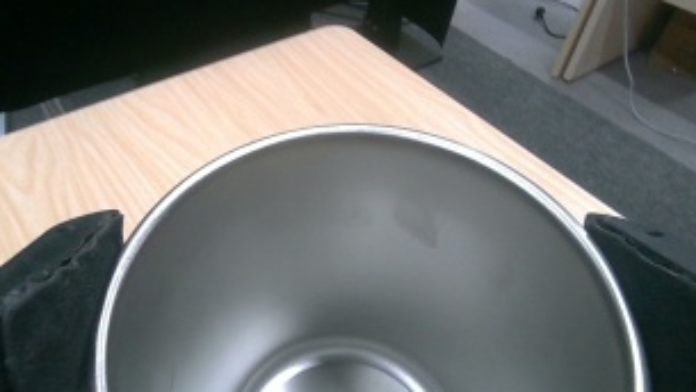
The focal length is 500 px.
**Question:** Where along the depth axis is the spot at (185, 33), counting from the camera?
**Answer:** 92 centimetres

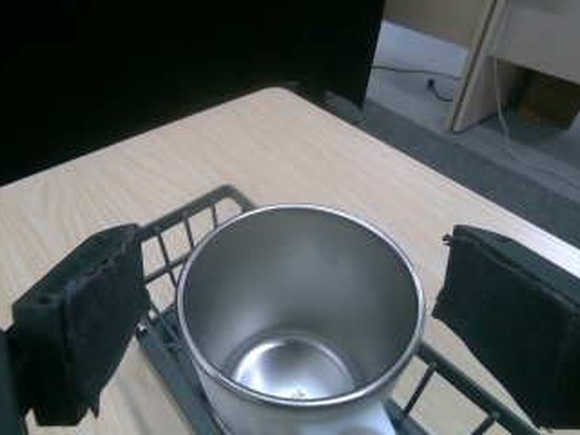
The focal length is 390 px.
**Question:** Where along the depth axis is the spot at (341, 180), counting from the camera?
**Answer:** 43 centimetres

